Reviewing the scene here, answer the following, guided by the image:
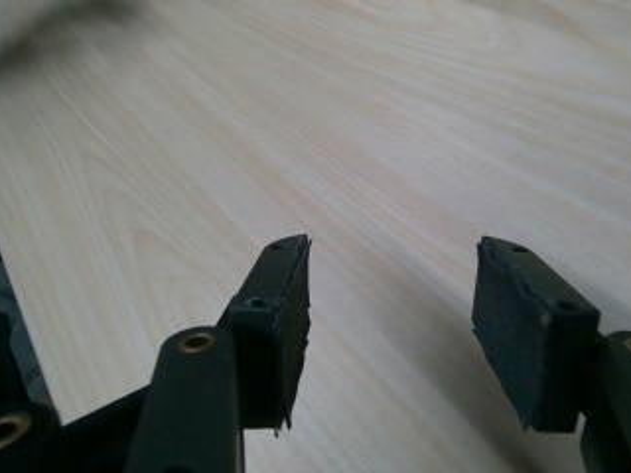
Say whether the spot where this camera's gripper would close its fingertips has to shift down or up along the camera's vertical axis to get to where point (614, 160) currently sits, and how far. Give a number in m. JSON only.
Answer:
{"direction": "up", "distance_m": 0.031}

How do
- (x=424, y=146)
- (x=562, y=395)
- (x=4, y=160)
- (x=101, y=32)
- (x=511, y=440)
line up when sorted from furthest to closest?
(x=101, y=32), (x=4, y=160), (x=424, y=146), (x=511, y=440), (x=562, y=395)

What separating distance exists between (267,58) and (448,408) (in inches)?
7.48

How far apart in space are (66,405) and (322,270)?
0.12 metres

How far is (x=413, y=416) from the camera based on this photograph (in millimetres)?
125

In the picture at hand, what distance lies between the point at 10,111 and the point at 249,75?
210 millimetres

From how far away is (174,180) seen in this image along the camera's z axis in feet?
0.71

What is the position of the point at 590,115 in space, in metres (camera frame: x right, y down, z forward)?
(0.094, -0.042, 0.139)

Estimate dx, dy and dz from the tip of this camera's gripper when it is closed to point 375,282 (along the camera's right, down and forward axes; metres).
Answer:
(0.003, 0.010, 0.036)

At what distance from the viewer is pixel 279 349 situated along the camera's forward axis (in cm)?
7.1

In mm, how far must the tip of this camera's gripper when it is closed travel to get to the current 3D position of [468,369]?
44

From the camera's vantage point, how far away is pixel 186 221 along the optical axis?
0.20 metres

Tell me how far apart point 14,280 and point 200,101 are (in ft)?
0.44

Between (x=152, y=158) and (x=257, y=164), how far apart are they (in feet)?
0.23

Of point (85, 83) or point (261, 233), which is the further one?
point (85, 83)

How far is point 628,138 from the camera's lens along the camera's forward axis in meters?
0.13

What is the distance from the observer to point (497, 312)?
84 mm

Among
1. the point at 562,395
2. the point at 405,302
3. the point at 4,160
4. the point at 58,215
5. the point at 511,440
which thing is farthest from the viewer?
the point at 4,160

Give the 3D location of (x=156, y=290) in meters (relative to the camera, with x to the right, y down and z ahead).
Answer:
(-0.068, 0.023, 0.190)

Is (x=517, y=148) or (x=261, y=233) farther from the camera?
(x=261, y=233)

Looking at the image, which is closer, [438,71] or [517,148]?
[517,148]

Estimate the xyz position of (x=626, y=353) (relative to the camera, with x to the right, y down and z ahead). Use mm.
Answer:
(46, 17, 59)

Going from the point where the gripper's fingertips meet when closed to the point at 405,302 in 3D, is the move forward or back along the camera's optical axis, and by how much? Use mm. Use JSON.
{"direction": "forward", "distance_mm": 29}

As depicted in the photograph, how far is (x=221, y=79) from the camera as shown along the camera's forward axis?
236 millimetres

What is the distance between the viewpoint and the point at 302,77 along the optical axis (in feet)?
0.68

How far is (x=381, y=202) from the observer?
16.0 centimetres

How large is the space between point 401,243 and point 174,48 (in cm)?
20.6
